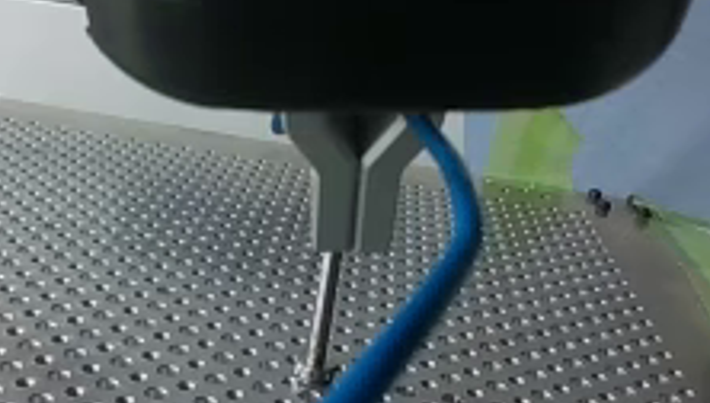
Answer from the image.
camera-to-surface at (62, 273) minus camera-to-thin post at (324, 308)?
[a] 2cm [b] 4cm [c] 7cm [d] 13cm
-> c
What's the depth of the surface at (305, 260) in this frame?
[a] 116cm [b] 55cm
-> b
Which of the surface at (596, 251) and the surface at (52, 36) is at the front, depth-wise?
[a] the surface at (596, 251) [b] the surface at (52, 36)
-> a
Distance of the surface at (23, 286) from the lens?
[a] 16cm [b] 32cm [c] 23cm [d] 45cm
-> d
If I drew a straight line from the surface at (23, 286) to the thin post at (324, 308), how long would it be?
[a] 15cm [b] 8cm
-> a
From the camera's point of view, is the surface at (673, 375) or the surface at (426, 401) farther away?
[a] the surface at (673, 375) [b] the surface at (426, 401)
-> a
